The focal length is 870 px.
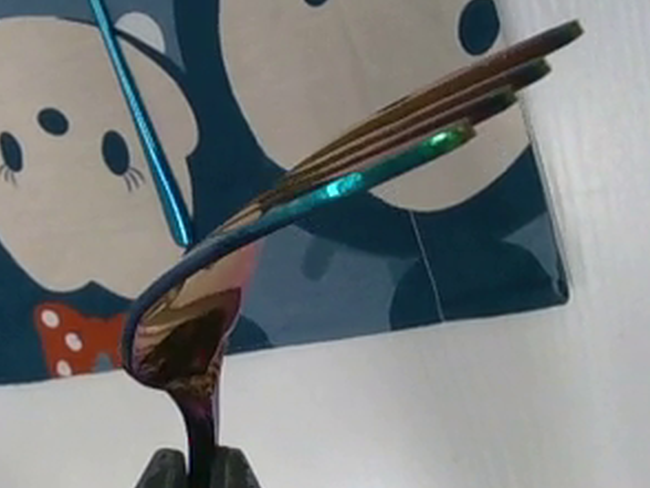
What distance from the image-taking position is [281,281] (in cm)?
36.6

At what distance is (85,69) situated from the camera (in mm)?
356

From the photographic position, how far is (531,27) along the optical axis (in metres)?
0.30

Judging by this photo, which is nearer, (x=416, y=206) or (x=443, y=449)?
(x=416, y=206)

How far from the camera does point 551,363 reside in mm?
343

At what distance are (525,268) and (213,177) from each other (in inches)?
5.02

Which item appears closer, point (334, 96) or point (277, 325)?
point (334, 96)

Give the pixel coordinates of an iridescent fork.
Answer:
[357, 164]

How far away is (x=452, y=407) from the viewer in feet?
1.20

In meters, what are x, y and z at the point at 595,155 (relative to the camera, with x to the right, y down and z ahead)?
(0.089, -0.029, 0.306)

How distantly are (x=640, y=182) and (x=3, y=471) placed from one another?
0.39m

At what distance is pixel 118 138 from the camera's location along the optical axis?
0.36 metres

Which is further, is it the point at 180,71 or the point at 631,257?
the point at 180,71

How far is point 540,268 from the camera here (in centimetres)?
32.6

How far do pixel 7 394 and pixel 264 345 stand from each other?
0.566ft

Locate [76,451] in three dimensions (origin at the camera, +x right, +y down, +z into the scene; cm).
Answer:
(-13.8, 11.5, 46.2)

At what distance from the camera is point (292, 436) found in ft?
1.32

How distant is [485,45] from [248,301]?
5.68 inches
